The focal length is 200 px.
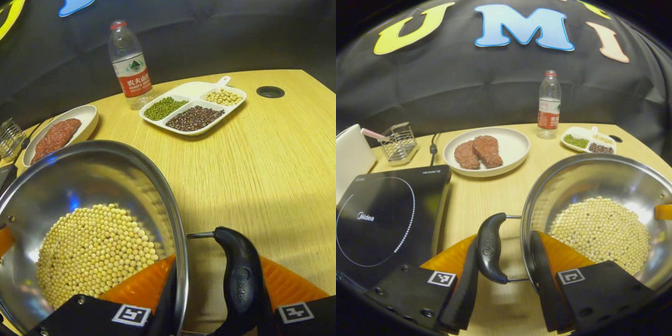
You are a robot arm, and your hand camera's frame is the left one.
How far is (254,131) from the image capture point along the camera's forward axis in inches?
9.80

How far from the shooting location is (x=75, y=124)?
417mm

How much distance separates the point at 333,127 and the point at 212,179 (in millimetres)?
206

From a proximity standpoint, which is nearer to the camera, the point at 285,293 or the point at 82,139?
the point at 285,293

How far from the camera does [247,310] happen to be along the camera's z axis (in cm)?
6.9

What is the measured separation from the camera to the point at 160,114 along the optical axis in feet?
1.104

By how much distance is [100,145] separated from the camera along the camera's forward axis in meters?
0.202

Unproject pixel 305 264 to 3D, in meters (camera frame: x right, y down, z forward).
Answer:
(0.110, 0.092, 0.116)

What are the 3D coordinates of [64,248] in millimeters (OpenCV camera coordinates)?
(-132, 106, 199)

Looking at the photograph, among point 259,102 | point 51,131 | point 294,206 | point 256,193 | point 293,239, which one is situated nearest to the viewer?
point 293,239

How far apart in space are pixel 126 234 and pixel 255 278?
13.9 cm

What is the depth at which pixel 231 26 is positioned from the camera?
0.326 meters

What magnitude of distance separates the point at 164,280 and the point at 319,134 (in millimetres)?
270

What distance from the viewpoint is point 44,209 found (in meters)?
0.231

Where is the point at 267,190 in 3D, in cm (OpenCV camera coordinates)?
(10.0, 2.6, 18.2)

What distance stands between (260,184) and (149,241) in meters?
0.130

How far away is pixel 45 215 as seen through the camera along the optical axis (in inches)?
9.05

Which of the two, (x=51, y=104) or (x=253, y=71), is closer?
(x=253, y=71)

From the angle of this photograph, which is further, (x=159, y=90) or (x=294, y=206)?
(x=159, y=90)

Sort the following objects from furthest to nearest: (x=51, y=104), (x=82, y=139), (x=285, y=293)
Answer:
(x=51, y=104), (x=82, y=139), (x=285, y=293)

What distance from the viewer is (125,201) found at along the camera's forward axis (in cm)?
21.0

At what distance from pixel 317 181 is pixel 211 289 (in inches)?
6.43
